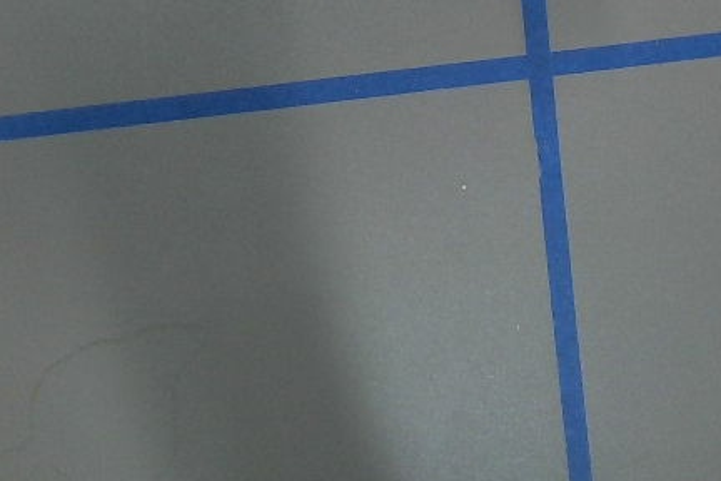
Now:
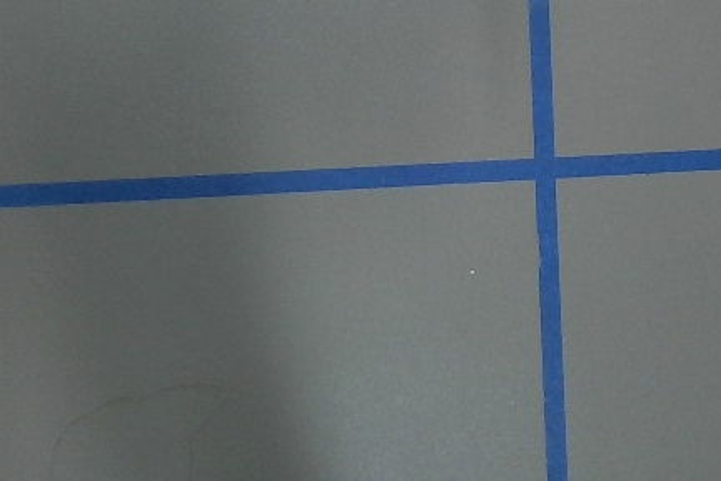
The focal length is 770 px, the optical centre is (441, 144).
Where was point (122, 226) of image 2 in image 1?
[77, 158]
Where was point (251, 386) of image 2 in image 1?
[231, 322]
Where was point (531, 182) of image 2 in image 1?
[524, 83]
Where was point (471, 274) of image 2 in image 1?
[463, 189]
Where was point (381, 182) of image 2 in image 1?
[354, 93]
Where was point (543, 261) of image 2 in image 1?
[543, 170]
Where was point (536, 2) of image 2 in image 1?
out of view
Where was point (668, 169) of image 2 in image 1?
[682, 57]
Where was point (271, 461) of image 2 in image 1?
[260, 400]
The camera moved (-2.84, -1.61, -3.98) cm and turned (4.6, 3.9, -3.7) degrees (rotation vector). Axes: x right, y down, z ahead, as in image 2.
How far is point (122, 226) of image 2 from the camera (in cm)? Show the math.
In image 1: (77, 158)
Lens distortion: small
Without the rotation = (77, 158) rotated by (-4.6, -3.9, 3.7) degrees = (7, 195)
Parallax in x = 7 - 122 = -115 px
Pixels from centre = 7 - 441 = -434 px
Depth = (focal length · move right - pixels from centre · move ahead) / parallax = (770 · (-2.84) - (-434) · (-3.98)) / (-115) = (-2186.8 - 1727.32) / (-115) = -3914.12 / (-115) = 34.0 cm
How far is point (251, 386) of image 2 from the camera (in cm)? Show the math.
In image 1: (231, 322)
Lens distortion: small
Without the rotation = (231, 322) rotated by (-4.6, -3.9, 3.7) degrees = (155, 377)
Parallax in x = 155 - 251 = -96 px
Pixels from centre = 155 - 441 = -286 px
Depth = (focal length · move right - pixels from centre · move ahead) / parallax = (770 · (-2.84) - (-286) · (-3.98)) / (-96) = (-2186.8 - 1138.28) / (-96) = -3325.08 / (-96) = 34.6 cm
